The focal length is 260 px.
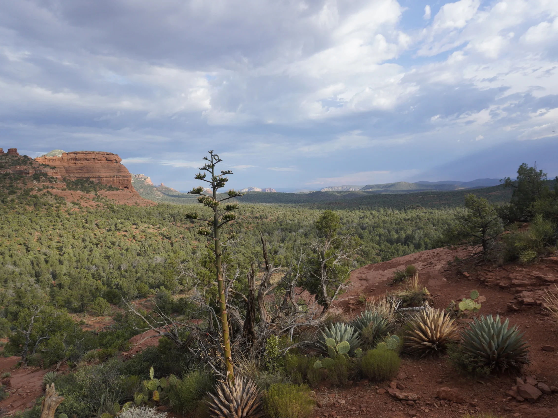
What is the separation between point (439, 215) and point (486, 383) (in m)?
43.2

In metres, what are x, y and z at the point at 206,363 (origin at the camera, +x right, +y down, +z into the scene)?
(-1.71, 3.63, 5.90)

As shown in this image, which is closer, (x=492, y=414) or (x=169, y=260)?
(x=492, y=414)

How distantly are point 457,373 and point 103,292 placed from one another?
2611cm

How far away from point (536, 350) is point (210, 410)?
558cm

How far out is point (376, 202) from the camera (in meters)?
70.7

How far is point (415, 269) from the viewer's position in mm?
12859

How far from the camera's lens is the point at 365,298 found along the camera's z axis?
11775 mm

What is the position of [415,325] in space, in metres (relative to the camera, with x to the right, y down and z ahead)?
(2.80, 2.43, 5.43)

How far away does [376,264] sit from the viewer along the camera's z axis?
18022 millimetres

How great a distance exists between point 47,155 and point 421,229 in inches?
3814

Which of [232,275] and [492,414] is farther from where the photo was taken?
[232,275]

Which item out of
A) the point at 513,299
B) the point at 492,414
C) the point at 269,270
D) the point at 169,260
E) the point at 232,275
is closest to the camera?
the point at 492,414

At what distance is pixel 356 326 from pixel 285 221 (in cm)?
4104

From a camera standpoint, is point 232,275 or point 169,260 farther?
point 169,260

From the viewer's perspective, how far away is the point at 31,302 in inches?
700

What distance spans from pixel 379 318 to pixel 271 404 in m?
3.58

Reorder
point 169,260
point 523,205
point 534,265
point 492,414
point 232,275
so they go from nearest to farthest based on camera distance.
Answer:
1. point 492,414
2. point 534,265
3. point 232,275
4. point 523,205
5. point 169,260

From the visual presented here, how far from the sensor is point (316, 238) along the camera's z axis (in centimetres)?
1164

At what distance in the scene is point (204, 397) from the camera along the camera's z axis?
15.6 feet

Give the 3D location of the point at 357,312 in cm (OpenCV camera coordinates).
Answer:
(317, 426, 1060)

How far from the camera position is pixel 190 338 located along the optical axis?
7145mm

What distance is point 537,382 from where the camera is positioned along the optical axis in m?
3.73
